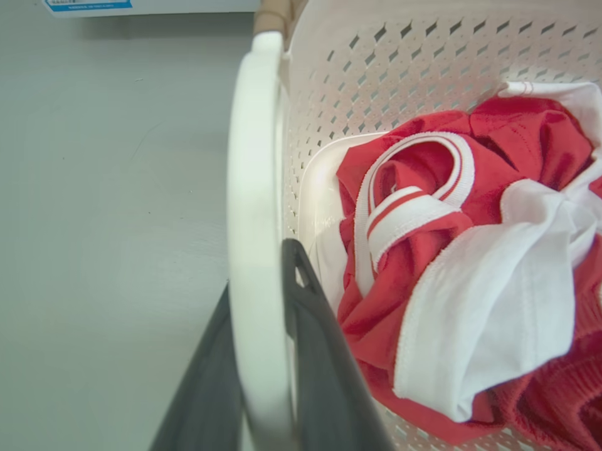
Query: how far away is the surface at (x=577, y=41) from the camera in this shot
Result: 17.4 centimetres
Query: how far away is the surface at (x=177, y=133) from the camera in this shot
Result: 23.2 centimetres
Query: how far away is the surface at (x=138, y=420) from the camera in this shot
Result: 20.1 centimetres
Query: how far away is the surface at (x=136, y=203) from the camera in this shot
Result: 22.1 centimetres
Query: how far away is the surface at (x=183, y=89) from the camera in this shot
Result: 23.7 centimetres
